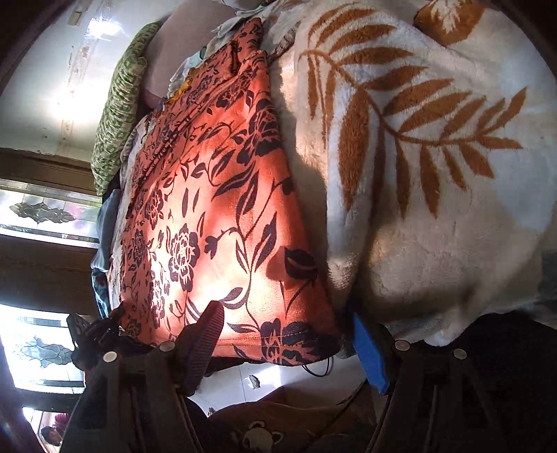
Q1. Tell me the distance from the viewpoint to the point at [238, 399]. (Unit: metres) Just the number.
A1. 0.753

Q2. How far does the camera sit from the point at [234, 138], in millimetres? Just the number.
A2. 174

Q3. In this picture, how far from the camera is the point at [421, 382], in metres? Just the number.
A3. 0.049

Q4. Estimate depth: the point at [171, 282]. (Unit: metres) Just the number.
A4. 0.226

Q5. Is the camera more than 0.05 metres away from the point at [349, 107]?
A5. Yes

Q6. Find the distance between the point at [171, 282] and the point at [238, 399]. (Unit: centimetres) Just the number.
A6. 82.6

